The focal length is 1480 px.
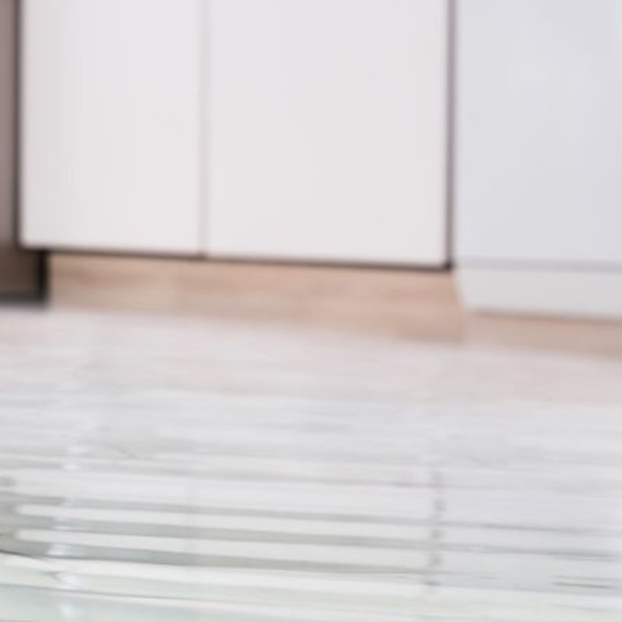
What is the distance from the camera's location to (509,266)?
7.90ft

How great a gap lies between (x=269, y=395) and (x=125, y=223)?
69.8 inches

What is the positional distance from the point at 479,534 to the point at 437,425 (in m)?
0.52

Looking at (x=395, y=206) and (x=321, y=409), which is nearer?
(x=321, y=409)

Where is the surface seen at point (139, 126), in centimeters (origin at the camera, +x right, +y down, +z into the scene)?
(-36, -39, 315)

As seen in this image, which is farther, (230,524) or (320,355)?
(320,355)

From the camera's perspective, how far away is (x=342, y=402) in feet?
4.71

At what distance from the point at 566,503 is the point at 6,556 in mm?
337

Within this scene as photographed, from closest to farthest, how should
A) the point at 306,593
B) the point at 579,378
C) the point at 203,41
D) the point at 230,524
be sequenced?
the point at 306,593
the point at 230,524
the point at 579,378
the point at 203,41

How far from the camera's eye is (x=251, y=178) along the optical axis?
9.47 feet

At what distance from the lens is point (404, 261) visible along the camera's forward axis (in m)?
2.60

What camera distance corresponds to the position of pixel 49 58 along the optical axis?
11.0ft

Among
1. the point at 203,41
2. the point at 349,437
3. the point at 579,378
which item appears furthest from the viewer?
the point at 203,41

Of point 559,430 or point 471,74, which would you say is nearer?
point 559,430

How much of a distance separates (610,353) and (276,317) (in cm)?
81

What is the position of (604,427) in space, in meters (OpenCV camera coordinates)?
(0.25, 0.10, 1.27)

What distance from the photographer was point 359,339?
2447 millimetres

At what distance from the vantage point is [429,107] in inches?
99.5

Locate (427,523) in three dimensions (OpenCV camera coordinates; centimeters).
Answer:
(6, 11, 78)

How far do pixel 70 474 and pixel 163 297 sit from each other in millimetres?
2231

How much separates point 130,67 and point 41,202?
0.43 metres

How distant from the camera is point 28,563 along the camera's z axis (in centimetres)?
66

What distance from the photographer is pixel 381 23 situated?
102 inches
